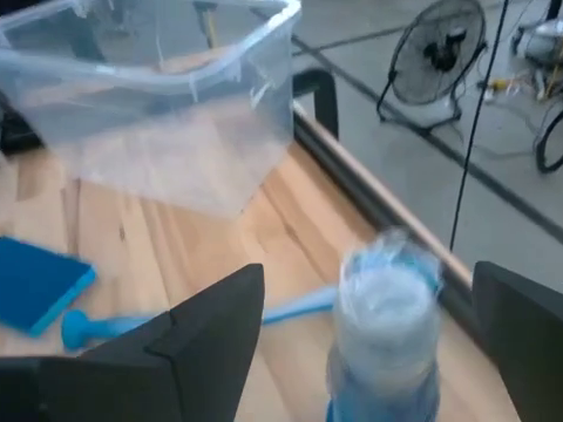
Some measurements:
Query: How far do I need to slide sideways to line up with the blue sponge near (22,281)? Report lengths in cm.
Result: 26.1 left
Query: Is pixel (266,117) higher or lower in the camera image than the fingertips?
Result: higher
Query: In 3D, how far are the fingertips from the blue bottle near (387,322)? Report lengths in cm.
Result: 1.5
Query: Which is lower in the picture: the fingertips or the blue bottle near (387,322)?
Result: the blue bottle near (387,322)
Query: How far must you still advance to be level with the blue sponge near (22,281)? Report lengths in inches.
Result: 6.5
